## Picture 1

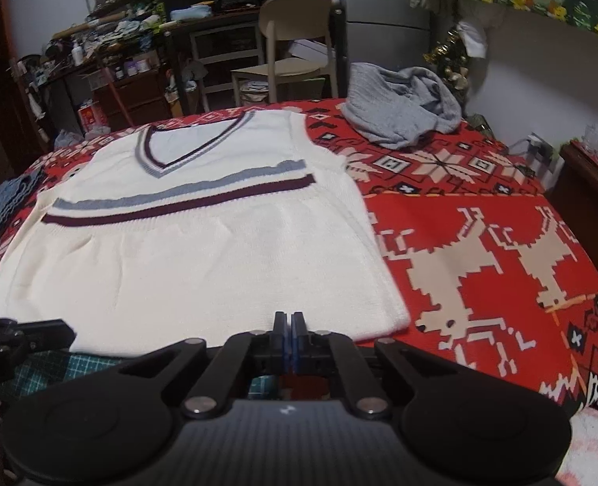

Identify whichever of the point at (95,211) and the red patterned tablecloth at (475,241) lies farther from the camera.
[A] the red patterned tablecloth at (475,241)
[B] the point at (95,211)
[B] the point at (95,211)
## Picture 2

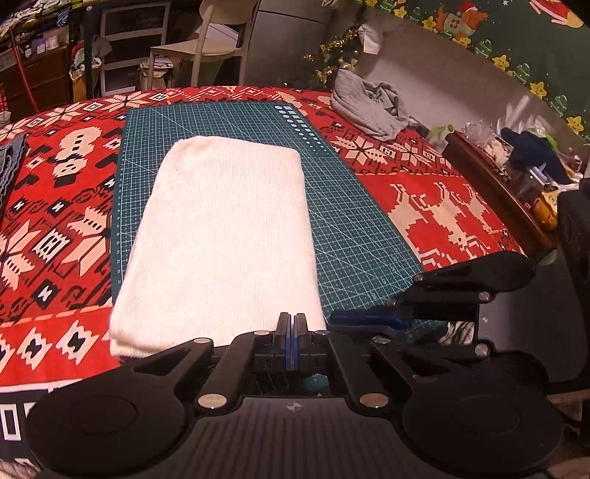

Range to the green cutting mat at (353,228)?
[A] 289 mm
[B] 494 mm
[A] 289 mm
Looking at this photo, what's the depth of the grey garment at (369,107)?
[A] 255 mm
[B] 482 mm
[B] 482 mm
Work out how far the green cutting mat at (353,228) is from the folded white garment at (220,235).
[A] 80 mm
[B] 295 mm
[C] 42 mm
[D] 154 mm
[D] 154 mm
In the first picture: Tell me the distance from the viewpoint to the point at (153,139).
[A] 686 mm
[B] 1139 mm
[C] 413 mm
[C] 413 mm
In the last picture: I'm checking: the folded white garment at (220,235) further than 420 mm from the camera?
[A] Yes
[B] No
[B] No
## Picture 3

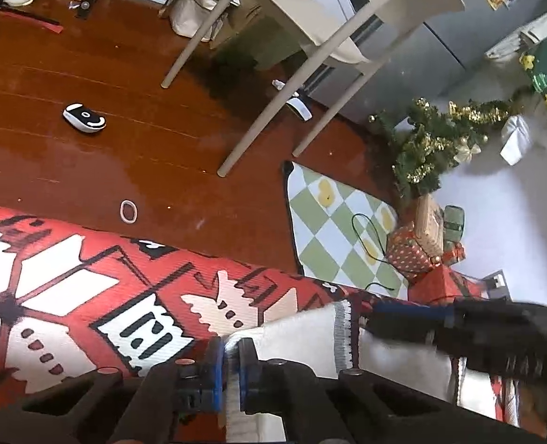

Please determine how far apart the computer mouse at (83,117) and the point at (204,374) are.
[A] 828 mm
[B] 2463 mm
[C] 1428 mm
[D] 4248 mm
[A] 828 mm
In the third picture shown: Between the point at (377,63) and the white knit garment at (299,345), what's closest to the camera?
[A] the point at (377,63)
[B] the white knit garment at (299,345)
[B] the white knit garment at (299,345)
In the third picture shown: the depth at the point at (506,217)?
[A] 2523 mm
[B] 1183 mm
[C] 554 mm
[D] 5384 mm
[B] 1183 mm
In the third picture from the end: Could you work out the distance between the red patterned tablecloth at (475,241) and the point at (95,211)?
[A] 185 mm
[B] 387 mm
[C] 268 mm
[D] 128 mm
[B] 387 mm
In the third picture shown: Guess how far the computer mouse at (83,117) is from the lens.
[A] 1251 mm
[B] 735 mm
[B] 735 mm
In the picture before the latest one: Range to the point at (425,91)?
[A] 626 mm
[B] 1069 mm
[B] 1069 mm
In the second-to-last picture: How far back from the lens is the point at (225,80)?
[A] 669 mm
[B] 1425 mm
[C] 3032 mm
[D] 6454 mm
[B] 1425 mm
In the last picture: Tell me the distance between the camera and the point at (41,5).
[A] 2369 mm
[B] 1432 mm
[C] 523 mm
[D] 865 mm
[D] 865 mm
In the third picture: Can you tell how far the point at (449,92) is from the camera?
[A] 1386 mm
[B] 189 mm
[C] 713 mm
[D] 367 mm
[A] 1386 mm
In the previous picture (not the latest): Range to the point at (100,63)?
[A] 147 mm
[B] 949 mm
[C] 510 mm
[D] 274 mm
[B] 949 mm
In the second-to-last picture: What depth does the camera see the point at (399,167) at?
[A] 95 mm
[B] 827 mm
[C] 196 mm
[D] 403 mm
[D] 403 mm
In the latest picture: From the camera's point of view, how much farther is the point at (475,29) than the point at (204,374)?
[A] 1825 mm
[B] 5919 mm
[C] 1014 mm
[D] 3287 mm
[C] 1014 mm
